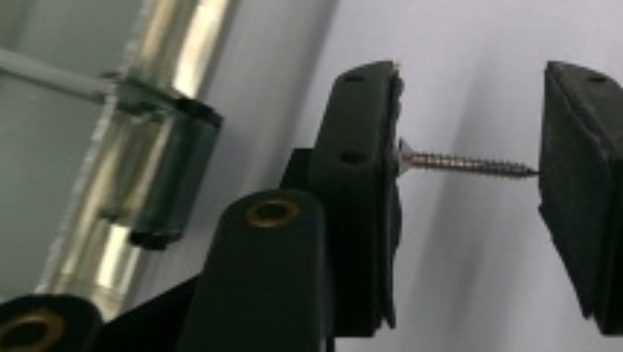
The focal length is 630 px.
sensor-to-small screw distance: 13.0 centimetres.
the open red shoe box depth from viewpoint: Not in frame.
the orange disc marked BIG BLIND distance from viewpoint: No orange disc marked BIG BLIND in view.
